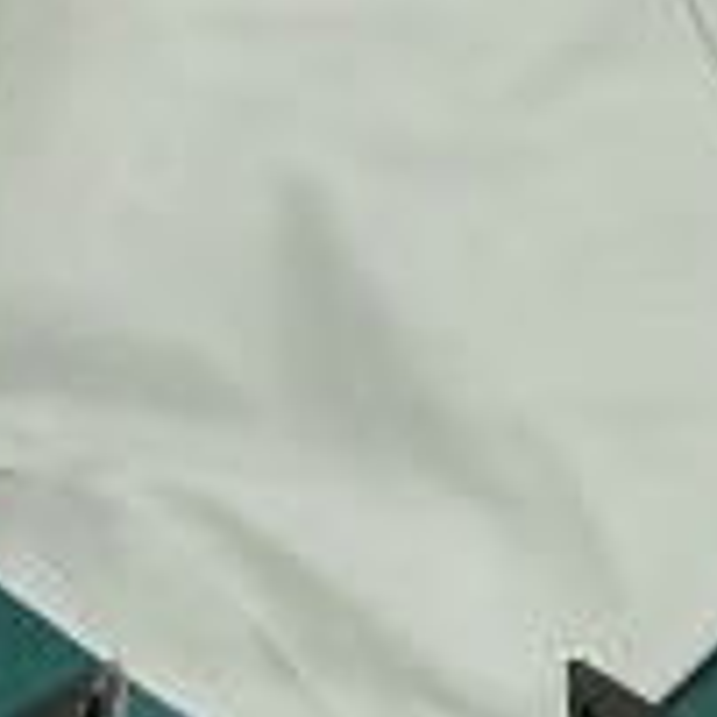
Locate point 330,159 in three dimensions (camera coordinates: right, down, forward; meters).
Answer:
(-0.007, -0.046, 0.385)

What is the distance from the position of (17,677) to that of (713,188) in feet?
0.712

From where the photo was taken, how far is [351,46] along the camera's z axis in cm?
38.3

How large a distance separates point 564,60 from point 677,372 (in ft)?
0.239

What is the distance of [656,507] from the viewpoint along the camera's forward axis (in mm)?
351

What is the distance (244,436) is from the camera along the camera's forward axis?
0.392 m

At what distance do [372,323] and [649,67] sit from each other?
0.271 feet

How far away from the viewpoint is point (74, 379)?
0.413 m

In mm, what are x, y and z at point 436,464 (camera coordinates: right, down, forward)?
(18, 24, 372)

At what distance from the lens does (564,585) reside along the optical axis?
0.358m

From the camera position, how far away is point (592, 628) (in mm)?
355

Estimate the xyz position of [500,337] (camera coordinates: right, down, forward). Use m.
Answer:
(0.032, -0.005, 0.367)

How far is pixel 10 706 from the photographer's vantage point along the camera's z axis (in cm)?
42.5

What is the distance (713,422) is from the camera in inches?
13.67

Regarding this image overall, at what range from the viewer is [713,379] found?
1.140 ft

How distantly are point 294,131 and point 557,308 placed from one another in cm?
7.8

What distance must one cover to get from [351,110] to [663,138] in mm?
73

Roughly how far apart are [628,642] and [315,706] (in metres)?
0.077
